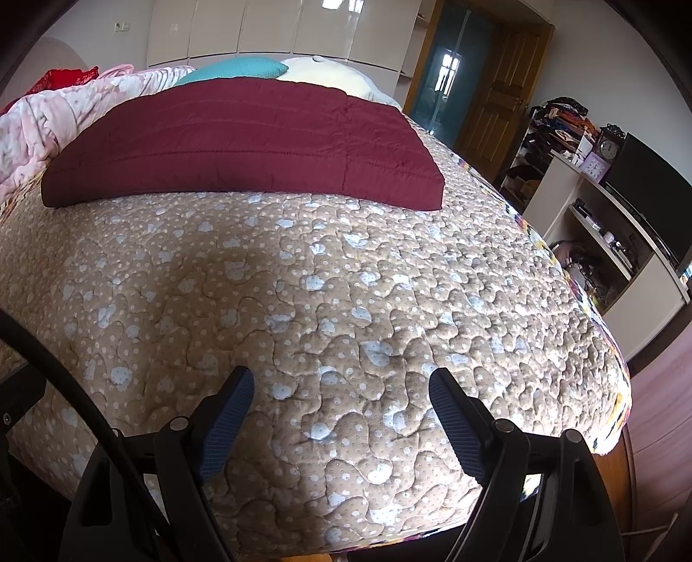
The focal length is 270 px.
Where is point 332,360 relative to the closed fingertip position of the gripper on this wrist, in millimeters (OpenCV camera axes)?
(-6, -6, 0)

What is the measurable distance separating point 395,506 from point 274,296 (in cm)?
12.8

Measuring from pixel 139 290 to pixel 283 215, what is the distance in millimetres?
122

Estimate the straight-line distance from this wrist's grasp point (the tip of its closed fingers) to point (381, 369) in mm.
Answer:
19

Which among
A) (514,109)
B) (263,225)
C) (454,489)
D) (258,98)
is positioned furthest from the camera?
(514,109)

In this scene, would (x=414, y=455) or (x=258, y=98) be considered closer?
(x=414, y=455)

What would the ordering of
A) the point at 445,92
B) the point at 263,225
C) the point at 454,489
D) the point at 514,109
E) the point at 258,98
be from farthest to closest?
the point at 445,92 → the point at 514,109 → the point at 258,98 → the point at 263,225 → the point at 454,489

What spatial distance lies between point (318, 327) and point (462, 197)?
0.899 ft

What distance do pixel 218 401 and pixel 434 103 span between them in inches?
132.92

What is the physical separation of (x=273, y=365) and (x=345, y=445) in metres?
0.051

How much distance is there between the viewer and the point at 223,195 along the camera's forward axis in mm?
206

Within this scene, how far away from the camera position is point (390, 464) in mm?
104

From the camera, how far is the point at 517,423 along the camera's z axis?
0.121 m

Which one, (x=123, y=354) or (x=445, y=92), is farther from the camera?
(x=445, y=92)

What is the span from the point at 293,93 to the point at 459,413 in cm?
34.4

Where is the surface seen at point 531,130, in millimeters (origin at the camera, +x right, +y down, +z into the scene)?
(1489, -1318, 1375)

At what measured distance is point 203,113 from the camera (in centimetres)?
18.6

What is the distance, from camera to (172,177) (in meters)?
0.183

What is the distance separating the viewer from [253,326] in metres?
0.132

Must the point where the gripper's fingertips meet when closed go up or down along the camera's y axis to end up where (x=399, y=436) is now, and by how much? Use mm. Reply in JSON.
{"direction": "down", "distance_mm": 29}

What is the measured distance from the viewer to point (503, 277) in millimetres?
207

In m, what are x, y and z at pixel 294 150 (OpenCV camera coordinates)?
(-0.038, -0.119, 0.188)

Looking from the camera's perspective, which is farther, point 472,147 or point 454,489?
point 472,147

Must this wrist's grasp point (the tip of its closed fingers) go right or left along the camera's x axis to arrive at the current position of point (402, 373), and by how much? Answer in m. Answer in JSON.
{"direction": "right", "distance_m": 0.030}

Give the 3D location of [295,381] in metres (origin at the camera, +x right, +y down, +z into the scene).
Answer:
(-0.022, 0.039, 0.120)

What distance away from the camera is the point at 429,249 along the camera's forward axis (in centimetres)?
21.4

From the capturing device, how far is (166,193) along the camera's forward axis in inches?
7.78
